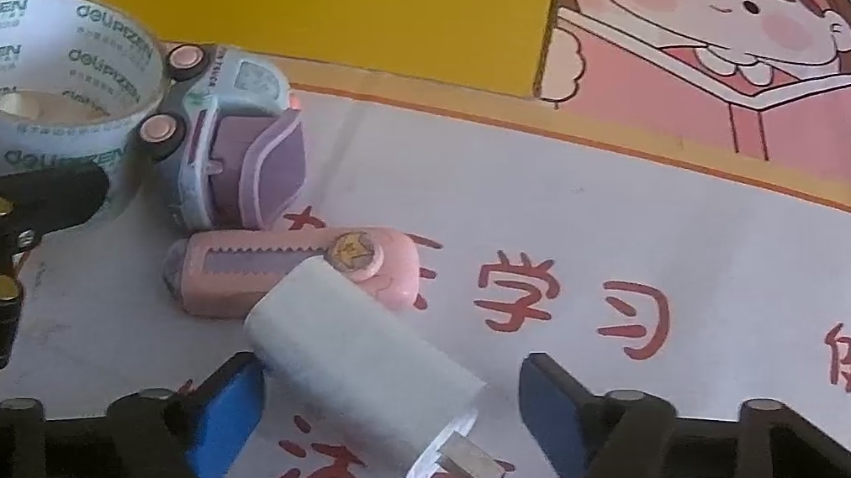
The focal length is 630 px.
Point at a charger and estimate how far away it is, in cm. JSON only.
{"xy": [364, 376], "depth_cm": 12.8}
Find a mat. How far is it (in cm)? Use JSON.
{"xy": [747, 204], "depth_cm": 19.9}
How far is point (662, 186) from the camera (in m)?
0.205
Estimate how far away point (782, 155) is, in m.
0.211
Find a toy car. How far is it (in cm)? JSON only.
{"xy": [234, 137], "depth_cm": 17.7}
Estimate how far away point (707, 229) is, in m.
0.194
